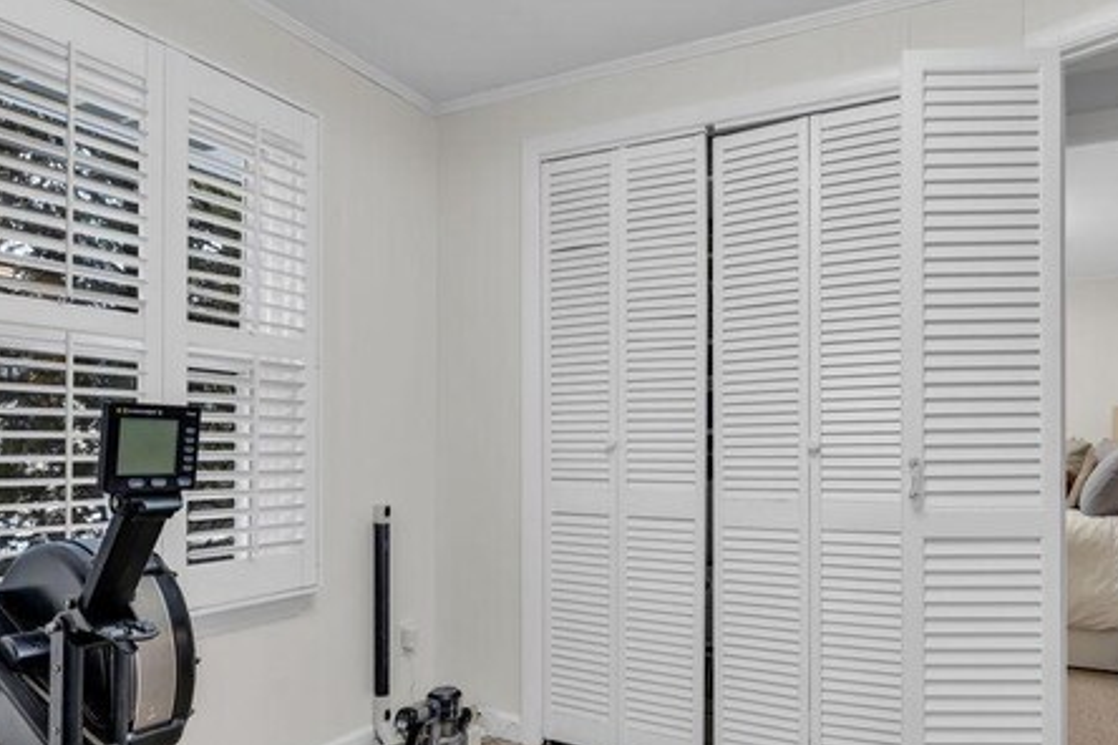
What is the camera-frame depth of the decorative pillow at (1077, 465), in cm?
538.3
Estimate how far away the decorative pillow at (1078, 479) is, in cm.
498.4
